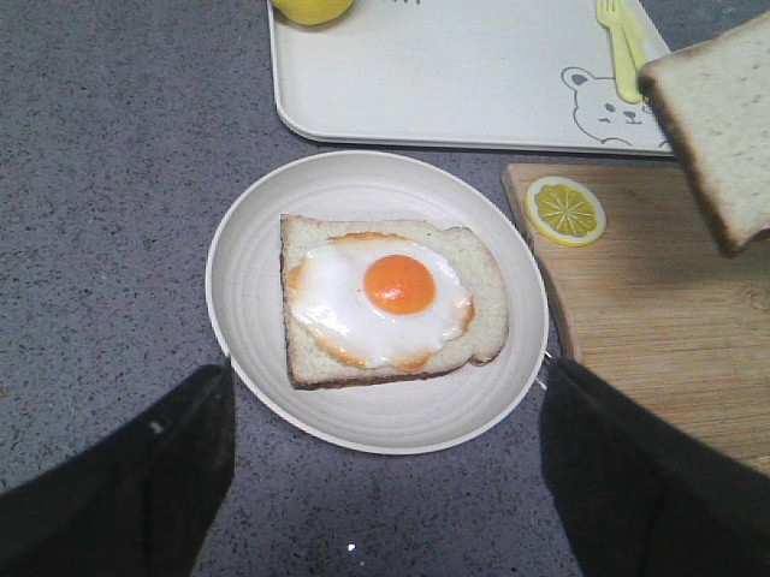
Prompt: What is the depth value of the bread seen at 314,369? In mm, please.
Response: approx. 308 mm

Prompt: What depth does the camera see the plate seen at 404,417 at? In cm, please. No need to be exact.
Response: approx. 32 cm

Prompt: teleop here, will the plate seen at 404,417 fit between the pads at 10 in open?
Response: yep

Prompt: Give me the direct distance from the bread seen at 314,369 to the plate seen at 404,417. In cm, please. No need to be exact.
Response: approx. 6 cm

